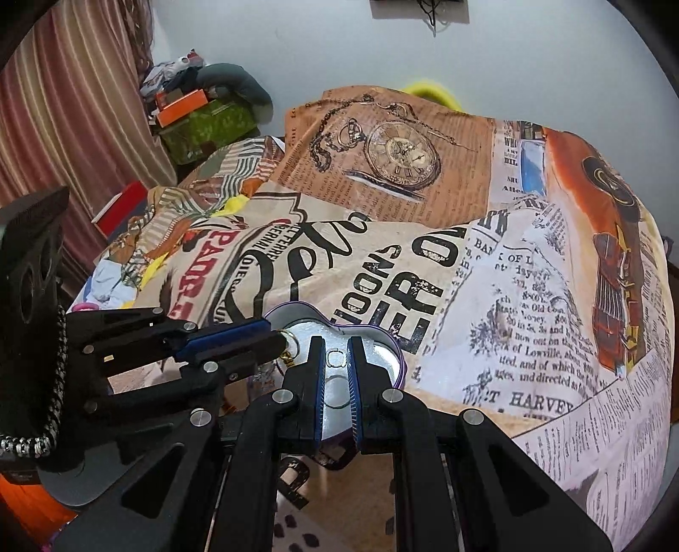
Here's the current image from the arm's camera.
Input: Would the spot at column 502, row 225 be more than 50 centimetres from the camera in this shot? Yes or no?
Output: no
Input: The spot at column 450, row 409: how much farther than the spot at column 416, row 405? Roughly is fine. Answer in a sentence.
Output: My estimate is 7 centimetres.
Input: Along the viewing direction, how far away is the spot at column 492, row 86? Roughly is fine. Tell me briefly.
Output: 71 centimetres, roughly.
Input: From where the camera is, is the spot at column 539, row 246 the more distant one compared to the spot at column 116, row 261? Yes or no?
Output: no
Input: Depth estimate for the spot at column 141, row 237, please. Roughly is fine. Tell me briefly.
Output: 64 centimetres from the camera.
